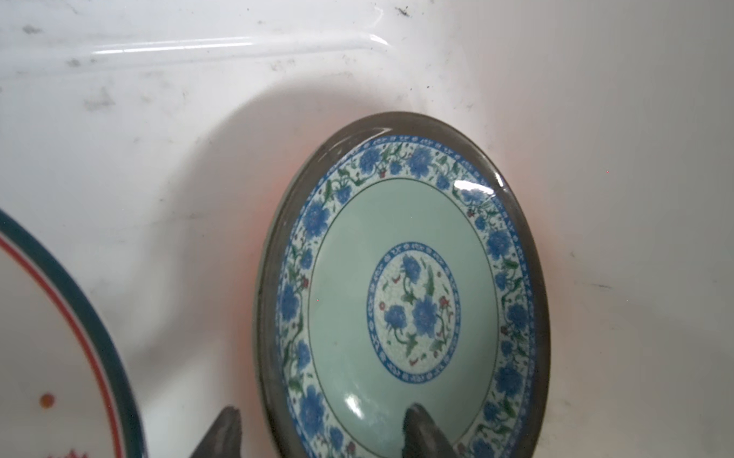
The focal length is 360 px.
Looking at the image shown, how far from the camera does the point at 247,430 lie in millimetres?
131

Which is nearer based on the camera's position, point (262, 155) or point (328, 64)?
point (262, 155)

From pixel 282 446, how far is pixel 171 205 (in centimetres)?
8.2

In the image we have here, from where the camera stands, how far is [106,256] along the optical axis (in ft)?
0.353

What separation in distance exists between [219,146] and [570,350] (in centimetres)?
20.1

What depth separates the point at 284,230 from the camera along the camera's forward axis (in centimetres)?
11.7

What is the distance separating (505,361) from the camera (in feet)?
0.618

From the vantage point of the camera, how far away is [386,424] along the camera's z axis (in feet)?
0.472

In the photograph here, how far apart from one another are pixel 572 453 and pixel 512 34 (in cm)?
20.6

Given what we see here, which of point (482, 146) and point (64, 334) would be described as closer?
point (64, 334)

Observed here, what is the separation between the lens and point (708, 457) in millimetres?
176

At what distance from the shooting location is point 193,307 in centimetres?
12.3

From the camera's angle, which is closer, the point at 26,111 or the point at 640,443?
the point at 26,111

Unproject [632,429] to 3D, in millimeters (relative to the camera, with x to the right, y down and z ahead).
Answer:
(126, 90, 198)

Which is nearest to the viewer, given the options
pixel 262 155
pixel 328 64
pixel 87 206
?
pixel 87 206

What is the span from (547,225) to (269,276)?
15.4 centimetres

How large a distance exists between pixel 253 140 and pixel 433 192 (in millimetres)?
86

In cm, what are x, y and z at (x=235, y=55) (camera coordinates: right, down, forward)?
(-5.4, -6.6, 14.0)

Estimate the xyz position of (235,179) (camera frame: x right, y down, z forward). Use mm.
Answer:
(-52, -18, 137)

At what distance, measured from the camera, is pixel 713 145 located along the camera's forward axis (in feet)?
0.493

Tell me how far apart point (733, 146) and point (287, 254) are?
0.162m

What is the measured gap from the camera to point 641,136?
16.5 centimetres

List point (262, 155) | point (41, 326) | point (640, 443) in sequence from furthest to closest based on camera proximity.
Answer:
point (640, 443), point (262, 155), point (41, 326)
